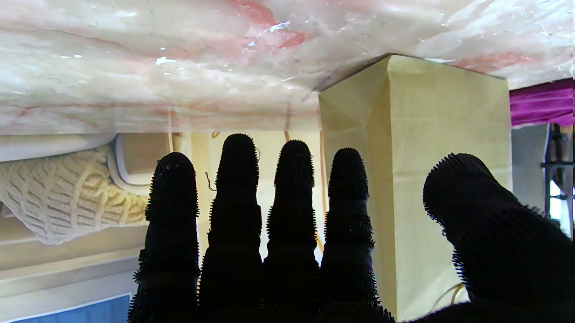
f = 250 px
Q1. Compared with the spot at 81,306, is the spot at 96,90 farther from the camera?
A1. no

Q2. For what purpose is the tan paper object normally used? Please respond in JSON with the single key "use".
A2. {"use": "carrying or holding items"}

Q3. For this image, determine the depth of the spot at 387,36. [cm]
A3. 18.3 cm

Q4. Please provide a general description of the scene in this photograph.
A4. Black, bristled gripper fingers extend into an indoor scene that appears to be viewed upside down. A glossy, pale surface with reddish marbling spans the top of the image, and a plain tan paper bag rests against it. Cream knitted fabric is visible on the left, and bright purple fabric is visible on the right.

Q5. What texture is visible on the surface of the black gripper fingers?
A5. The black fingers are covered in small, bristle-like protrusions.

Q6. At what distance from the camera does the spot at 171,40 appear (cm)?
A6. 16.8 cm

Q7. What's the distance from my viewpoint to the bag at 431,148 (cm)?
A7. 23.2 cm

